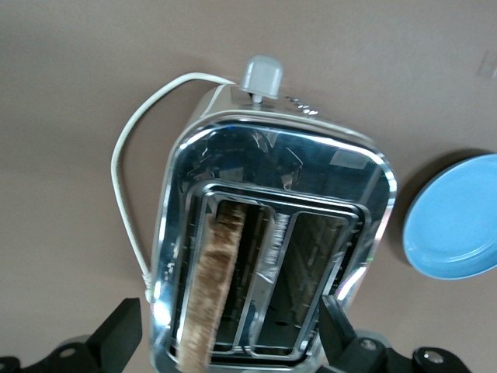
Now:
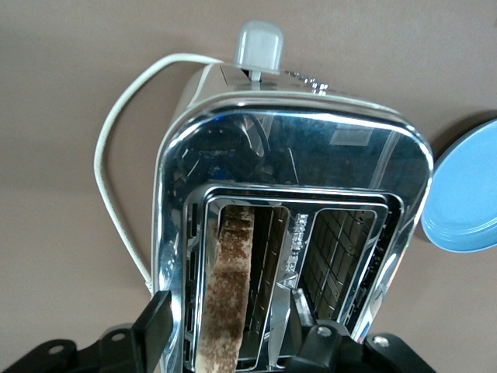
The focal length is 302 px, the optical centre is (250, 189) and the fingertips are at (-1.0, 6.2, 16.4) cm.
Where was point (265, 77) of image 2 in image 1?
[266, 100]
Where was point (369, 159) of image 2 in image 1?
[340, 174]
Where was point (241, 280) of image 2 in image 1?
[226, 261]
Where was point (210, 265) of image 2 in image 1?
[203, 248]
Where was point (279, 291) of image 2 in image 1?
[260, 281]
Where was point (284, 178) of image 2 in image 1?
[272, 182]
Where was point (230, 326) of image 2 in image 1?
[213, 296]
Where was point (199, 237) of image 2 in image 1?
[197, 225]
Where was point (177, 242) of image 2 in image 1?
[177, 227]
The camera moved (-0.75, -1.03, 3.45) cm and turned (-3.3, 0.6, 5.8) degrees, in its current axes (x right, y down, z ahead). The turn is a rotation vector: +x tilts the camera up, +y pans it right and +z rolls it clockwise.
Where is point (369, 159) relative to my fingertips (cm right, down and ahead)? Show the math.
In image 1: (340, 174)
Lens distortion: small
Corrected for the turn = (340, 174) rotated by (3.3, -0.6, -5.8) degrees = (334, 148)
Shift in x = 334 - 369 = -35 px
Pixels from centre = 334 - 250 = 84 px
Depth = (focal length * move right - pixels from centre * move ahead) / shift = (302 * (-0.75) - 84 * 3.45) / (-35) = (-226.5 - 289.8) / (-35) = -516.3 / (-35) = 14.8 cm
Right of the camera = (x - centre x) * depth / focal length = (369 - 250) * 14.8 / 302 = 5.8 cm
Down from the camera = (y - centre y) * depth / focal length = (159 - 189) * 14.8 / 302 = -1.5 cm
From the fingertips = (right, down, depth) - fingertips = (5.8, -1.5, 14.8) - (-1.0, 6.2, 16.4) = (6.8, -7.7, -1.6) cm
Would the fingertips close on that exact spot? no
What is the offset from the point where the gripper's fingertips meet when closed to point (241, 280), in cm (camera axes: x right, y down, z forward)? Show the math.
In image 1: (226, 261)
Lens distortion: small
Corrected for the turn = (226, 261) rotated by (3.3, -0.6, -5.8) degrees = (230, 245)
Shift in y = 245 - 280 = -35 px
Pixels from centre = 245 - 189 = 56 px
Depth = (focal length * move down - pixels from centre * move ahead) / shift = (302 * (-1.03) - 56 * 3.45) / (-35) = (-311.06 - 193.2) / (-35) = -504.26 / (-35) = 14.4 cm
Right of the camera = (x - centre x) * depth / focal length = (241 - 250) * 14.4 / 302 = -0.4 cm
Down from the camera = (y - centre y) * depth / focal length = (280 - 189) * 14.4 / 302 = 4.3 cm
From the fingertips = (right, down, depth) - fingertips = (-0.4, 4.3, 14.4) - (-1.0, 6.2, 16.4) = (0.6, -1.9, -2.0) cm
Would the fingertips close on that exact spot? no
